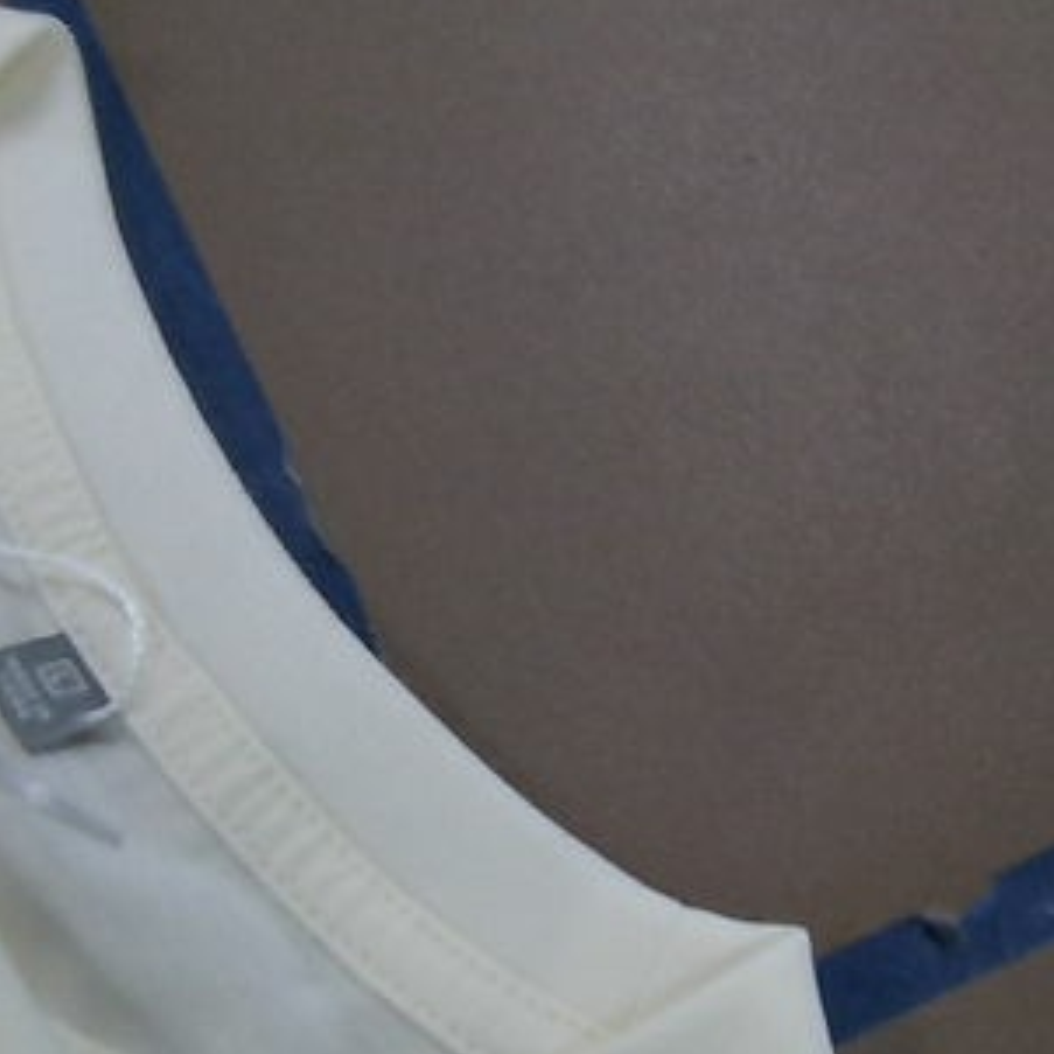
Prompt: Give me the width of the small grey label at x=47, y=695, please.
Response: 1.2 centimetres

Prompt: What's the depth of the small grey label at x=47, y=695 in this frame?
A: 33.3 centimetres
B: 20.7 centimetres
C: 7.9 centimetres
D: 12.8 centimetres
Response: B

